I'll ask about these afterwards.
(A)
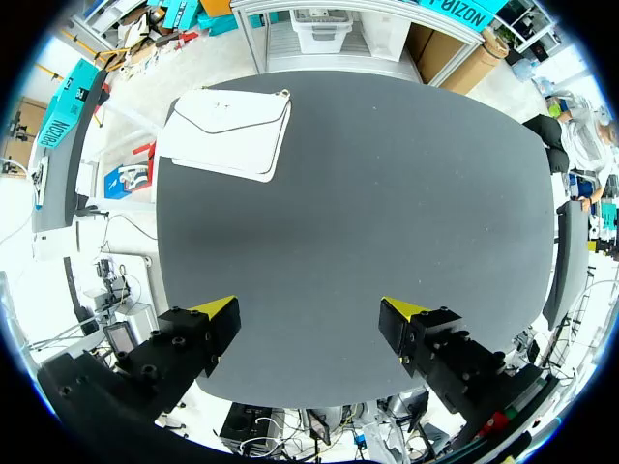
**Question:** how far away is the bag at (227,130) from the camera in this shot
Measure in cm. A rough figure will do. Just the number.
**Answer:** 25

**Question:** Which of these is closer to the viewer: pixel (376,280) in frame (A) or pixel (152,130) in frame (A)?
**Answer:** pixel (376,280) in frame (A)

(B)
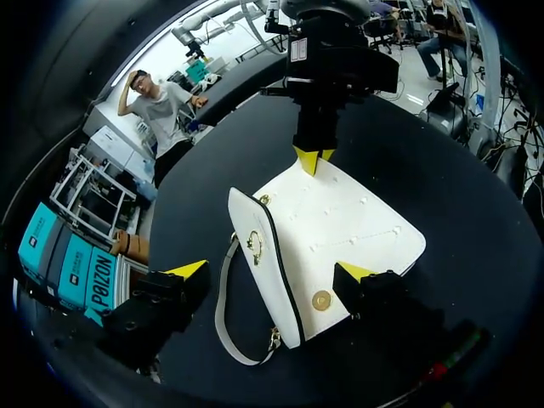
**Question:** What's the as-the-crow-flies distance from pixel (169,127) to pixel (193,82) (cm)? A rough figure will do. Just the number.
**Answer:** 321

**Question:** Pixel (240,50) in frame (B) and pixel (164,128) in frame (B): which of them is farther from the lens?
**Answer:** pixel (240,50) in frame (B)

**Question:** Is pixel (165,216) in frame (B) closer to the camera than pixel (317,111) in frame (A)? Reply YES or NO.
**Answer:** NO

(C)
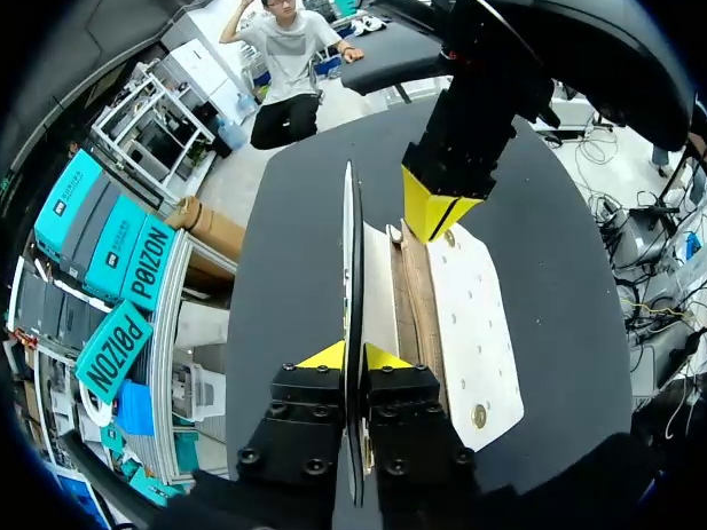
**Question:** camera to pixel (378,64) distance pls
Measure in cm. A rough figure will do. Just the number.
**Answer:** 73

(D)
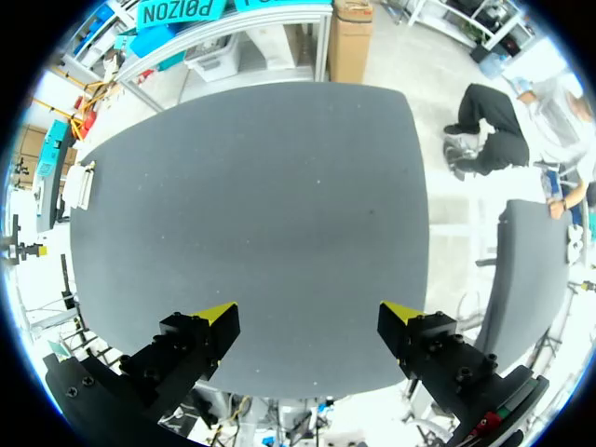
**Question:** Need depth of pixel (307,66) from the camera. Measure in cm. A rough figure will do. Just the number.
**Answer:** 96

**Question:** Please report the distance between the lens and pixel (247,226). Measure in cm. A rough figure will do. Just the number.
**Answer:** 33

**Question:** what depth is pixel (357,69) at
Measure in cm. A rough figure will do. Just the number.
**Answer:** 68

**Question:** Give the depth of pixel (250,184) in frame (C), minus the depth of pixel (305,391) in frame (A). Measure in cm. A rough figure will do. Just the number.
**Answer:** 198

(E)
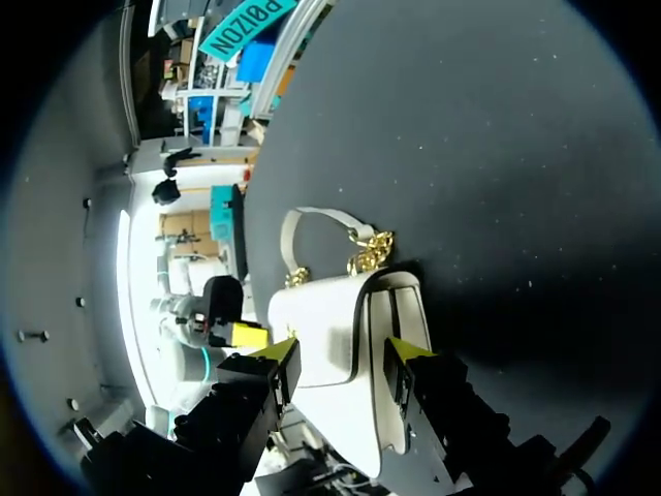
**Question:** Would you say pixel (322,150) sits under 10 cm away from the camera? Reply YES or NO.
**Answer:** NO

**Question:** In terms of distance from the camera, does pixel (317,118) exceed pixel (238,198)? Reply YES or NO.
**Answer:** NO

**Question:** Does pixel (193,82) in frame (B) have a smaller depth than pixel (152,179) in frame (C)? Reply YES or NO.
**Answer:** NO

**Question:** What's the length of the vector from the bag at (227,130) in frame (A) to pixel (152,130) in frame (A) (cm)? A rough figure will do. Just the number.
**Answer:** 135

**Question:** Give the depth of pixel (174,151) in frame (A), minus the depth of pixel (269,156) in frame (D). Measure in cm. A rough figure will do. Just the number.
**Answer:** -9

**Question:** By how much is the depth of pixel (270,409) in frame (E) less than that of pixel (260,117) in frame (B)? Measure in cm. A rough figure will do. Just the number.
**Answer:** 40

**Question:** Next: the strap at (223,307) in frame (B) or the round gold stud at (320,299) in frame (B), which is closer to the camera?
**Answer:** round gold stud

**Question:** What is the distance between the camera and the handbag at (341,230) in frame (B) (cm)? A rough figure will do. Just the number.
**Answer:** 15

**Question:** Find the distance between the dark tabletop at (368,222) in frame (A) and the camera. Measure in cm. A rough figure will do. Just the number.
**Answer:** 31

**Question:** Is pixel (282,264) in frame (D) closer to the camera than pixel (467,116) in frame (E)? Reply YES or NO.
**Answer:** NO

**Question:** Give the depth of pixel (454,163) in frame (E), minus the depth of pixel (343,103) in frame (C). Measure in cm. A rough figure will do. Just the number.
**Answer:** -209

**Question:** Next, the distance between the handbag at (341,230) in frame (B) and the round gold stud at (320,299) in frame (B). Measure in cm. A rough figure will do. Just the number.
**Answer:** 6

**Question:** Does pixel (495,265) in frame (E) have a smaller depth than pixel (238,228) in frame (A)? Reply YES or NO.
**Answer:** YES

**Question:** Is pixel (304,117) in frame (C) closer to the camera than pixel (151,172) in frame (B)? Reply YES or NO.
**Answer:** YES

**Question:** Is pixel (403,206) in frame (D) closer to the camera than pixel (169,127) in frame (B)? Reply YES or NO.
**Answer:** YES

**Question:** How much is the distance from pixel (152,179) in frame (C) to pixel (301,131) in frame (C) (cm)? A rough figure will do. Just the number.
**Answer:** 200

